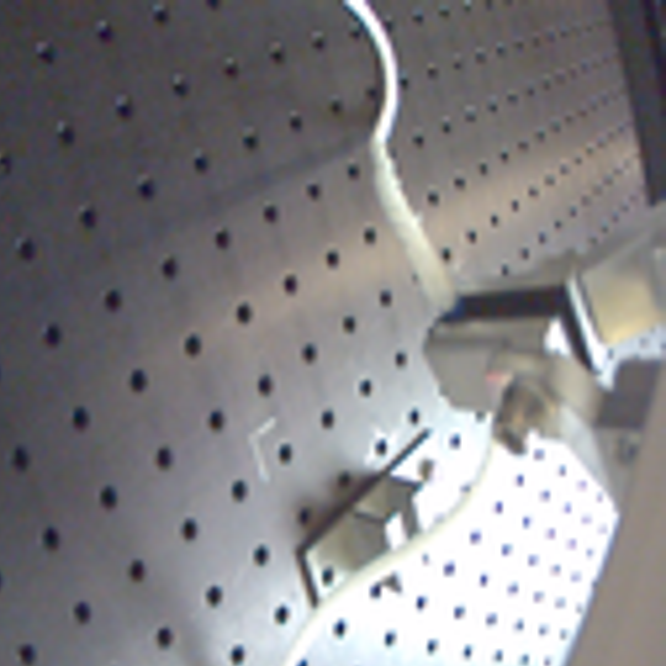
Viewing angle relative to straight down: 37°
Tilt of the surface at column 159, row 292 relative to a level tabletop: 0°
